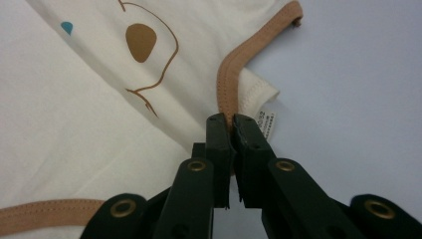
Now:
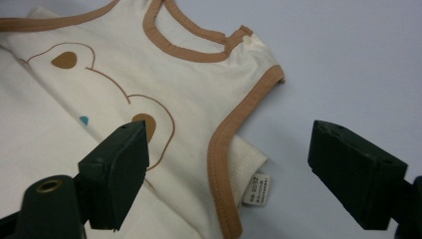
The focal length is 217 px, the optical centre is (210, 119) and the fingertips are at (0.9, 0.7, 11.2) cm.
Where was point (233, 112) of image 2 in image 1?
[243, 44]
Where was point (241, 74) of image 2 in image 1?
[255, 7]
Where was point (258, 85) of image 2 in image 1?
[273, 19]
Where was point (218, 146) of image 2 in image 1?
[229, 74]
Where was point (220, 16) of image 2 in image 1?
out of view
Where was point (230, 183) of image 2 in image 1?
[238, 113]
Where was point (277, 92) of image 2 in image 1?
[292, 31]
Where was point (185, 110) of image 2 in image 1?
[190, 32]
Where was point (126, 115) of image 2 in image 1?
[120, 23]
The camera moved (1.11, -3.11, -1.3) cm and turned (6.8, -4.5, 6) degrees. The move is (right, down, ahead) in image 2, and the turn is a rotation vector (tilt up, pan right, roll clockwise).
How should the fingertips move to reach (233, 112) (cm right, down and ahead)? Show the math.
In image 1: (243, 44)
Lens distortion: small
Without the rotation = (243, 44) rotated by (-6.8, 4.5, -6) degrees = (253, 67)
Shift in y = 67 - 112 = -45 px
Pixels from centre = 67 - 119 = -52 px
Depth = (focal length * move down - pixels from centre * move ahead) / shift = (217 * (-3.11) - (-52) * (-1.3)) / (-45) = (-674.87 - 67.6) / (-45) = -742.47 / (-45) = 16.5 cm
Right of the camera = (x - centre x) * depth / focal length = (233 - 210) * 16.5 / 217 = 1.7 cm
Down from the camera = (y - centre y) * depth / focal length = (112 - 119) * 16.5 / 217 = -0.5 cm
From the fingertips = (right, down, depth) - fingertips = (1.7, -0.5, 16.5) - (0.9, 0.7, 11.2) = (0.8, -1.2, 5.3) cm
Between the fingers? no
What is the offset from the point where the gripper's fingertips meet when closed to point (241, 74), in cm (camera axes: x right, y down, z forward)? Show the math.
In image 1: (255, 7)
Lens distortion: small
Without the rotation = (255, 7) rotated by (-6.8, 4.5, -6) degrees = (260, 32)
Shift in y = 32 - 74 = -42 px
Pixels from centre = 32 - 119 = -87 px
Depth = (focal length * move down - pixels from centre * move ahead) / shift = (217 * (-3.11) - (-87) * (-1.3)) / (-42) = (-674.87 - 113.1) / (-42) = -787.97 / (-42) = 18.8 cm
Right of the camera = (x - centre x) * depth / focal length = (241 - 210) * 18.8 / 217 = 2.7 cm
Down from the camera = (y - centre y) * depth / focal length = (74 - 119) * 18.8 / 217 = -3.9 cm
From the fingertips = (right, down, depth) - fingertips = (2.7, -3.9, 18.8) - (0.9, 0.7, 11.2) = (1.8, -4.6, 7.6) cm
Between the fingers? no
